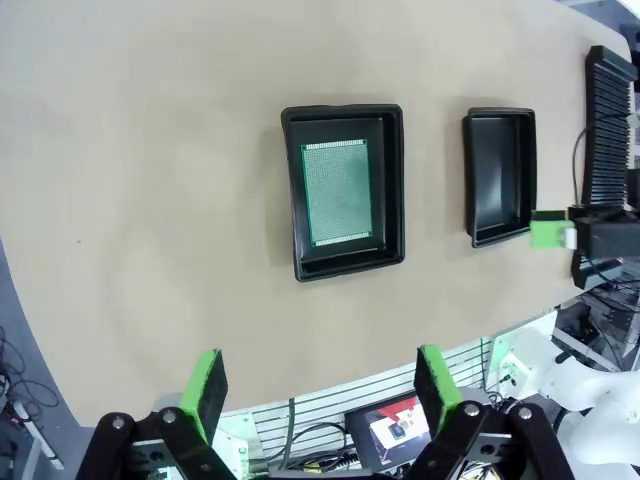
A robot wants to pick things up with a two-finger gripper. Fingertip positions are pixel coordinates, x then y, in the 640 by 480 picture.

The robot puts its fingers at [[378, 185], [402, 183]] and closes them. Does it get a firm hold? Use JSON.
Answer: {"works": true}

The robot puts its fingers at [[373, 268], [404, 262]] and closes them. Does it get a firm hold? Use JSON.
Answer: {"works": false, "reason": "slips"}

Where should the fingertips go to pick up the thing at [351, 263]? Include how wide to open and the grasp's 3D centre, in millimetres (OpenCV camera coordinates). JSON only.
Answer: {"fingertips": [[374, 189], [407, 187]], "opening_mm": 46, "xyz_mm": [86, -68, 430]}

